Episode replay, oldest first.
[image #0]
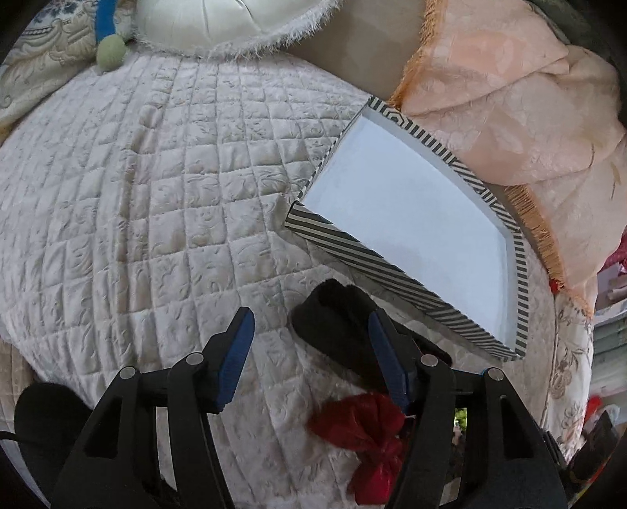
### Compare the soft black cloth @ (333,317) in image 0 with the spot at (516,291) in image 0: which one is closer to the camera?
soft black cloth @ (333,317) in image 0

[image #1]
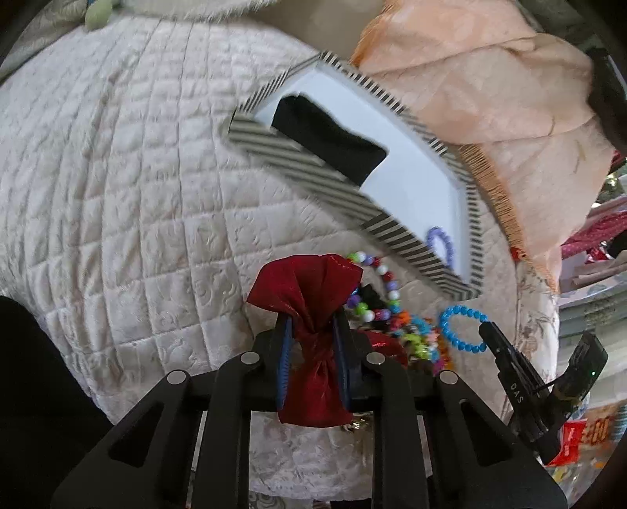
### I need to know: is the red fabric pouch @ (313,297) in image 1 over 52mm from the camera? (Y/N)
Y

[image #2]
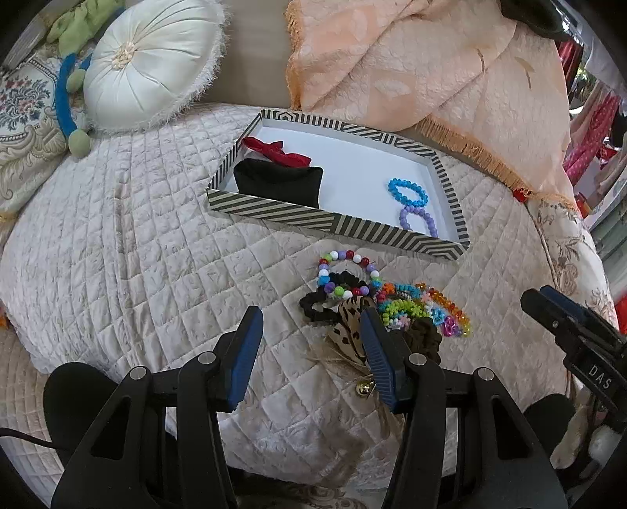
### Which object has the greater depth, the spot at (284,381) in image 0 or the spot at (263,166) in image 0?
spot at (263,166) in image 0

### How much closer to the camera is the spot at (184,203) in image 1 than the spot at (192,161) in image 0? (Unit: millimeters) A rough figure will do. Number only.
35

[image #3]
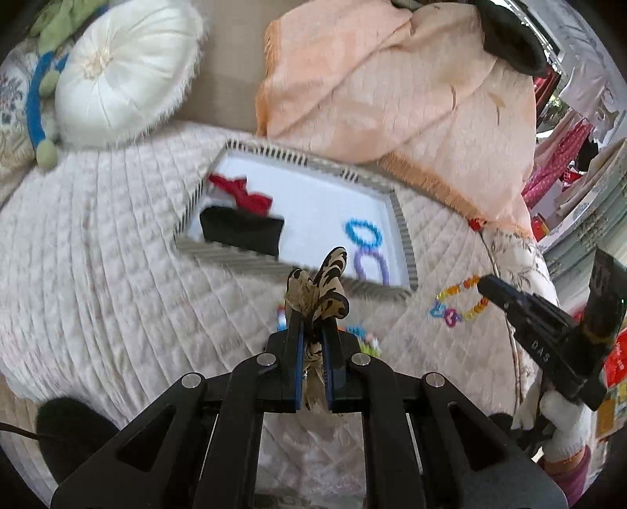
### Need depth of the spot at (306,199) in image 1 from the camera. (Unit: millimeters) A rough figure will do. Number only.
204

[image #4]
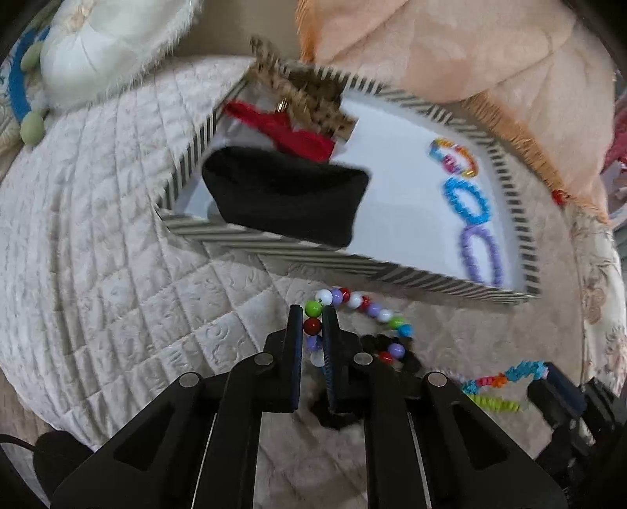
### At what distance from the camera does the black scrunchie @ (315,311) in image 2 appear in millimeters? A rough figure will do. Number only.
209

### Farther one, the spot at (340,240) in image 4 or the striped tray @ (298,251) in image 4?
spot at (340,240) in image 4

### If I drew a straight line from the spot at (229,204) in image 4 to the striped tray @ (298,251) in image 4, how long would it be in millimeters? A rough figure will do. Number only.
50

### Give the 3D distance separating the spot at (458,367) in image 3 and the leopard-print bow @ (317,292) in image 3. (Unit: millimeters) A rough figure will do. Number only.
332

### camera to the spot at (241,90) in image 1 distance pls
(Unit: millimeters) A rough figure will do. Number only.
215

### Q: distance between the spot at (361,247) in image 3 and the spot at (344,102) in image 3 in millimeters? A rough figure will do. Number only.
308

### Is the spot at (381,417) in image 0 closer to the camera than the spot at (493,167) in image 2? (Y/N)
Y

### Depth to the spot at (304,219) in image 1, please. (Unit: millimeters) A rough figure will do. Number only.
197

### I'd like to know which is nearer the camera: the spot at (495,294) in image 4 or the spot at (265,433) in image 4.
spot at (265,433) in image 4

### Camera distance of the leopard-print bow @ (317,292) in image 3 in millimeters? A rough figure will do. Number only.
120

